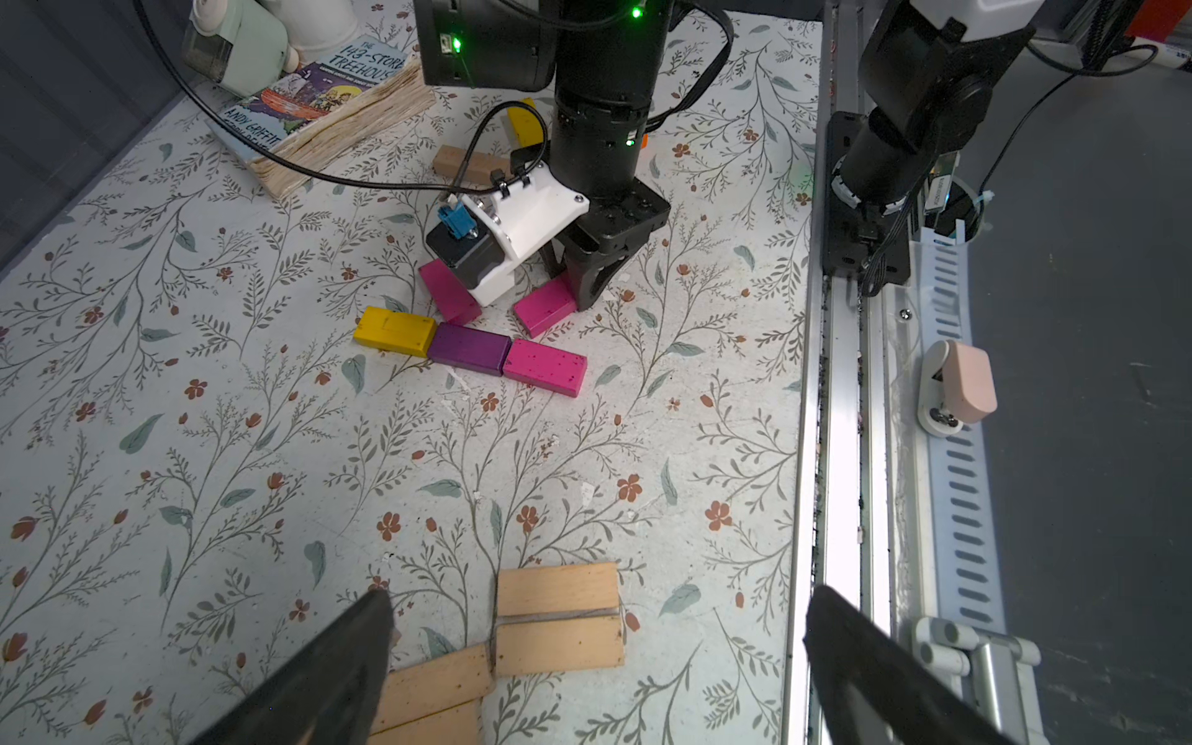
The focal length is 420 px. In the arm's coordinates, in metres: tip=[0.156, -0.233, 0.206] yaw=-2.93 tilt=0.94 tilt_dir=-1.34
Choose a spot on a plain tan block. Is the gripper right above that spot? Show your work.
Plain tan block: at (581, 585)
Going straight down, the gripper lands at: (606, 599)
Offset right in the image ≈ -0.015 m
Offset up in the image ≈ 0.006 m
Image right, in the arm's axes = (cos(yaw), sin(yaw)) = (cos(-2.93), sin(-2.93)) = (-0.978, -0.210)
Image up, in the arm's axes = (-sin(yaw), cos(yaw)) = (0.210, -0.978)
Move = offset right · image right + offset up · image up = -0.015 · (-0.978, -0.210) + 0.006 · (0.210, -0.978) = (0.016, -0.003) m
Target = tip + move = (0.156, -0.233) + (0.016, -0.003) = (0.172, -0.236) m
Distance to move = √(0.016² + (-0.003)²) = 0.016 m
Lined up (within 0.02 m)? 0.016 < 0.02, so yes
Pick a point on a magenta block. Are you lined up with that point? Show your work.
Magenta block: at (540, 365)
Going straight down, the gripper lands at: (606, 599)
Offset right in the image ≈ -0.048 m
Offset up in the image ≈ 0.148 m
Image right, in the arm's axes = (cos(yaw), sin(yaw)) = (cos(-2.93), sin(-2.93)) = (-0.978, -0.210)
Image up, in the arm's axes = (-sin(yaw), cos(yaw)) = (0.210, -0.978)
Move = offset right · image right + offset up · image up = -0.048 · (-0.978, -0.210) + 0.148 · (0.210, -0.978) = (0.078, -0.135) m
Target = tip + move = (0.156, -0.233) + (0.078, -0.135) = (0.234, -0.368) m
Distance to move = √(0.078² + (-0.135)²) = 0.156 m
Lined up (within 0.02 m)? 0.156 ≥ 0.02, so no
